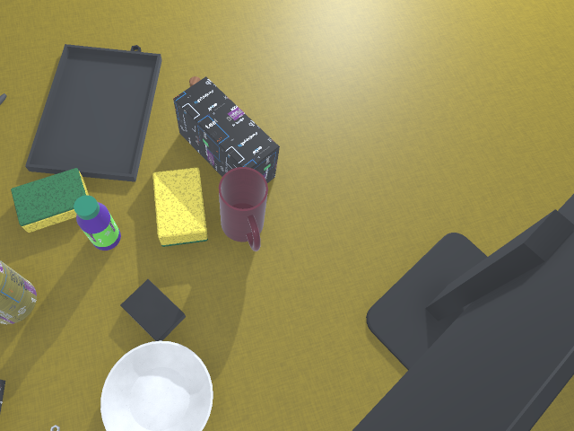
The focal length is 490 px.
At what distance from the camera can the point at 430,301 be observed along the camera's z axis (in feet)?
2.404

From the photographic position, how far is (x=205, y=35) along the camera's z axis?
0.912m

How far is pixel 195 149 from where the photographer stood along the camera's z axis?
0.808 metres

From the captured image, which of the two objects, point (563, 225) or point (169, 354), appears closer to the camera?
point (563, 225)

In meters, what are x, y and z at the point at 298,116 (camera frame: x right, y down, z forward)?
(0.019, -0.173, 0.857)

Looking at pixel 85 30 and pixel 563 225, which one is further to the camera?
pixel 85 30

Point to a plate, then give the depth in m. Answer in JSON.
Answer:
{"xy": [157, 390], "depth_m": 0.651}

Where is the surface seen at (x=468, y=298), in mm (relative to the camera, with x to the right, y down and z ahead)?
(226, 103, 620)

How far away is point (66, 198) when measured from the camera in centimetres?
71.9

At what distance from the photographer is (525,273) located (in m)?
0.514

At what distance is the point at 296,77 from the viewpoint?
891 mm

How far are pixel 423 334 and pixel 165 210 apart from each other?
41.5 centimetres

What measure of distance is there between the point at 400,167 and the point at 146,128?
1.415 ft

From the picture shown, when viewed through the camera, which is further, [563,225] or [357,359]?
[357,359]

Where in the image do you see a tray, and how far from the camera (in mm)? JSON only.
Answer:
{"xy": [96, 113], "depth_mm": 818}

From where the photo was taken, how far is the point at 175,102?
0.739m

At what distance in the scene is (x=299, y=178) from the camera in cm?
80.7

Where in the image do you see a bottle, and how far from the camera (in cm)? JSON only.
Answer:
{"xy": [97, 223], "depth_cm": 65.0}

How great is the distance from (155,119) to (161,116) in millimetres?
13

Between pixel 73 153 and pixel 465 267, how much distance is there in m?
0.645
